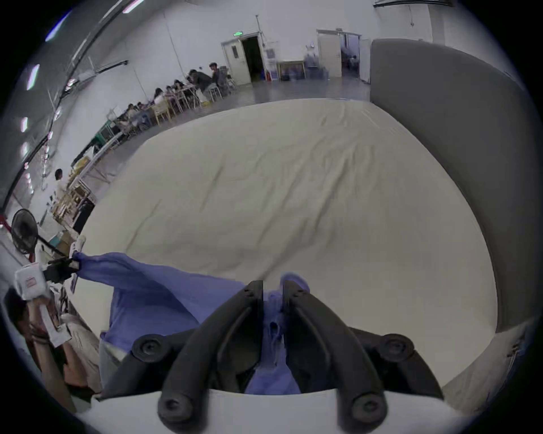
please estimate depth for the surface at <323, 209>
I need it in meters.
Approx. 0.361m.
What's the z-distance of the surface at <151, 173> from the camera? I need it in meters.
Approx. 0.650m.
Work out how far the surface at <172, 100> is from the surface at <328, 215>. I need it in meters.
Approx. 6.146m.
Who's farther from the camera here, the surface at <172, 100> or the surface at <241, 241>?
The surface at <172, 100>.
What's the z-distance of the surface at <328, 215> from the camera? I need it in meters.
Approx. 0.351m.
